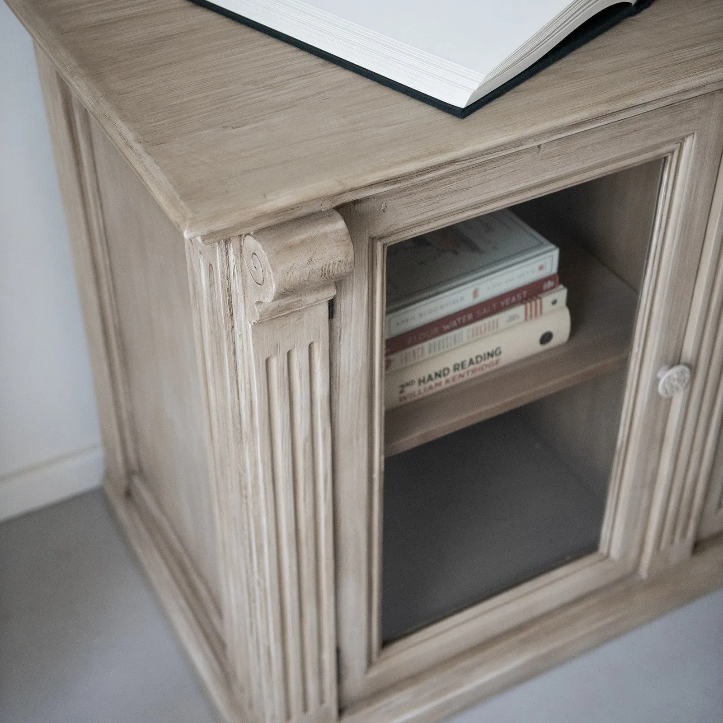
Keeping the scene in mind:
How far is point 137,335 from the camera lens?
36.3 inches

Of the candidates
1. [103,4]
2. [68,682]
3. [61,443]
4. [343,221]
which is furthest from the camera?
[61,443]

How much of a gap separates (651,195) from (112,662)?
2.28 feet

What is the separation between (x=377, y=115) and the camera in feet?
2.03

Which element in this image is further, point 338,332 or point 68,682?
point 68,682

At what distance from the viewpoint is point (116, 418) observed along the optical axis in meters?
1.08

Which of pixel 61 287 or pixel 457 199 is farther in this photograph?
pixel 61 287

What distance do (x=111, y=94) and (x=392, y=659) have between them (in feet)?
1.80

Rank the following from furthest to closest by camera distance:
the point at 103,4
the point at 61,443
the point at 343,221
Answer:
the point at 61,443 → the point at 103,4 → the point at 343,221

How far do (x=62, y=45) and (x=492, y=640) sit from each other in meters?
0.65

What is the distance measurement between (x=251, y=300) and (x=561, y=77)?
0.26m

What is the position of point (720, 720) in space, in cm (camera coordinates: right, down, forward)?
(35, 35, 96)

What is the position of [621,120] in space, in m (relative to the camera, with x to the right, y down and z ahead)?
(0.18, -0.17, 0.68)

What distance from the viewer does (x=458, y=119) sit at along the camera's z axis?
615mm

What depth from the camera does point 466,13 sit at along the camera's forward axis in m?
0.66

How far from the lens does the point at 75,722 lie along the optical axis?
95 centimetres

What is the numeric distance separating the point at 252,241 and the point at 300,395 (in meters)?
0.14

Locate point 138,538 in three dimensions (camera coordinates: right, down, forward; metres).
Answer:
(-0.25, 0.20, 1.10)

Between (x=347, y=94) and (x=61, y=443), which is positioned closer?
(x=347, y=94)

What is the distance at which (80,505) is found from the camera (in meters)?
1.19

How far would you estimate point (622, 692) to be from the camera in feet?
3.23

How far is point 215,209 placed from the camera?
534 mm

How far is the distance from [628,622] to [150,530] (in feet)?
1.71
